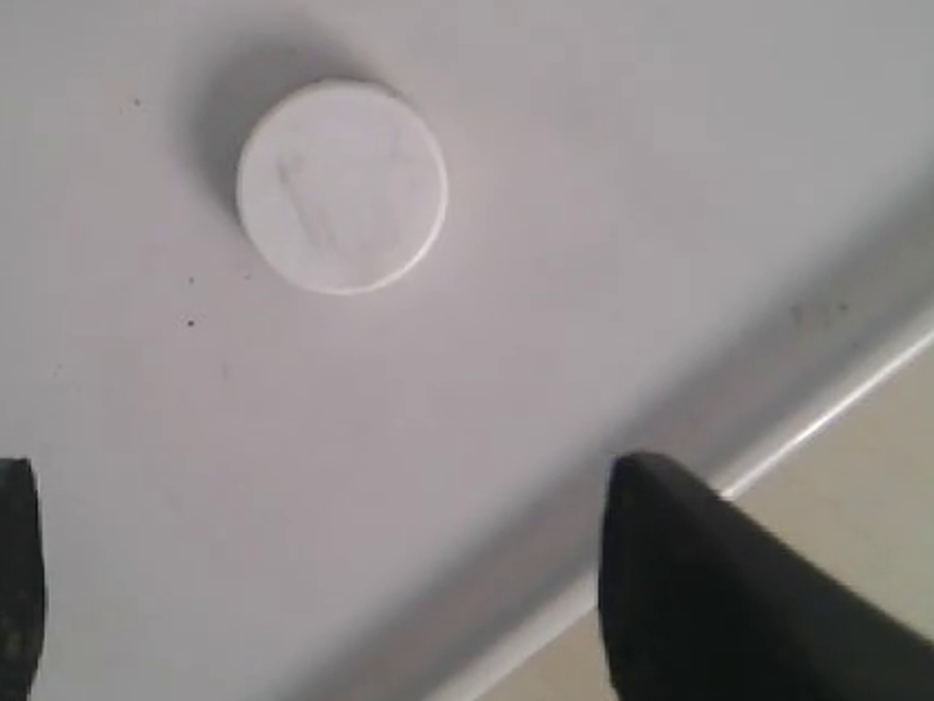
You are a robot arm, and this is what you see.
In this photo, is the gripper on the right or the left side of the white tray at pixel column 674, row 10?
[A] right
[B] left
B
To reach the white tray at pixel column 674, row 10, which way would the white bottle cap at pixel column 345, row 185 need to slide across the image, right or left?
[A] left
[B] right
B
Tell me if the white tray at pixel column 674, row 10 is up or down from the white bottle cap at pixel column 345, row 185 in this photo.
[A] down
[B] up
B
